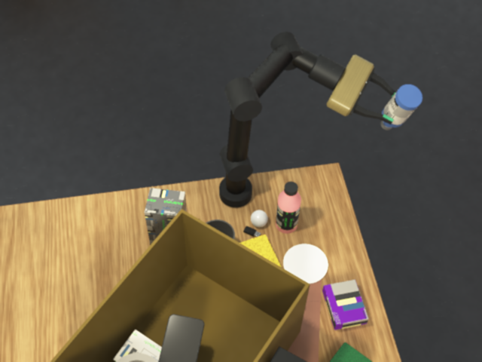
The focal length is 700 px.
What is the direct line distance between the spot at pixel (305, 295) and the ball located at (259, 218) in metres? Digits only. Answer: 0.32
Find out if the box located at (345, 305) is farther than 1 metre from the camera
(Y/N) Answer: Y
Does the ball located at (259, 218) sit beyond the 2 metres mark from the camera? (Y/N) Answer: N
Say whether the spot at pixel (305, 295) sits closer to the lens than the bottle located at (288, 208) does. (Y/N) Answer: Y
Please give distance of the box located at (345, 305) from the spot at pixel (208, 273). (in metres) Digits only. Answer: 0.31
Depth check: is the spot at pixel (47, 237) in front of the spot at pixel (215, 20) from the camera's point of view? (Y/N) Answer: Y
How far apart, point to point, are the bottle located at (288, 208) and the spot at pixel (47, 237) in metres? Digits only. Answer: 0.56
